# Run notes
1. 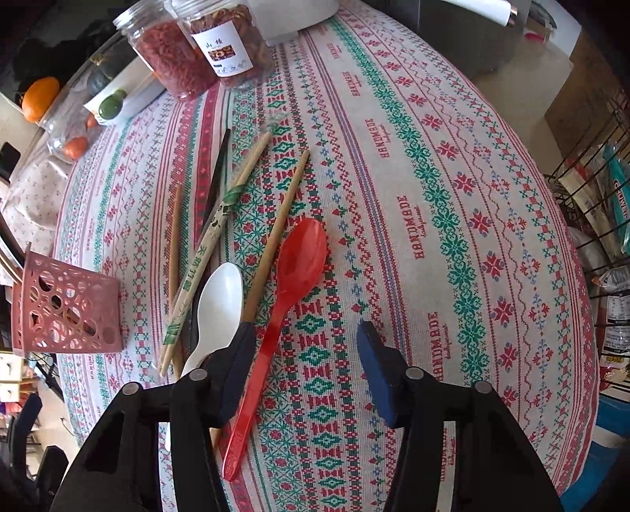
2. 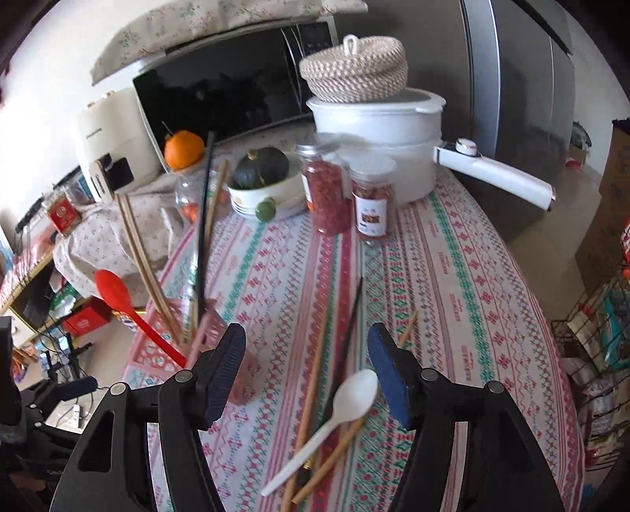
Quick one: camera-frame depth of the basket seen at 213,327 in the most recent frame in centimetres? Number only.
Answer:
19.1
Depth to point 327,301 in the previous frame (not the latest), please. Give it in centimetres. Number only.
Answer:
13.3
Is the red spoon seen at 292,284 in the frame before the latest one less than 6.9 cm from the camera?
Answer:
No.
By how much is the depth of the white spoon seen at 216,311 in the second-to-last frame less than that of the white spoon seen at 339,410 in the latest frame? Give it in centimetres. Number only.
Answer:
6.1
